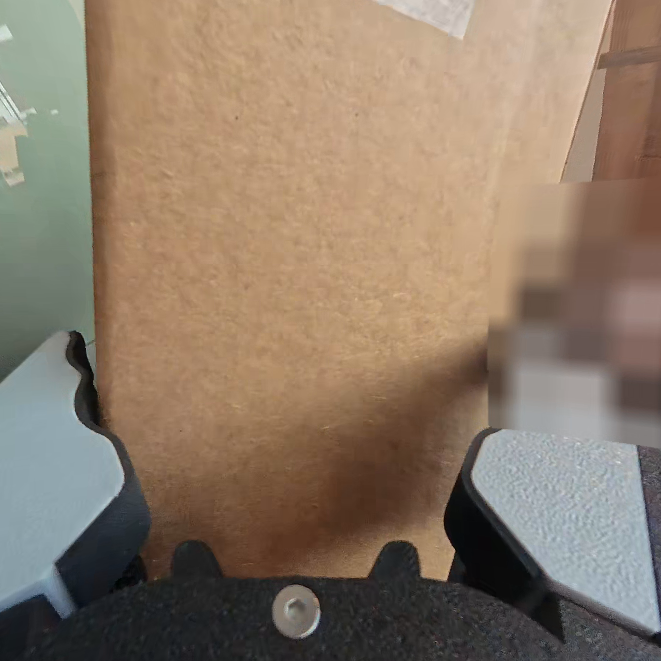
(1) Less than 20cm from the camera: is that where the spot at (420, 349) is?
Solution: yes
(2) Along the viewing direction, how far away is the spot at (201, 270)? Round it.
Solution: 8cm
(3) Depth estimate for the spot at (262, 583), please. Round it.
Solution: 5cm
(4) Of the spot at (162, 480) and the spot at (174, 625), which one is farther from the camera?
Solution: the spot at (162, 480)
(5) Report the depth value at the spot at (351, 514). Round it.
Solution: 11cm
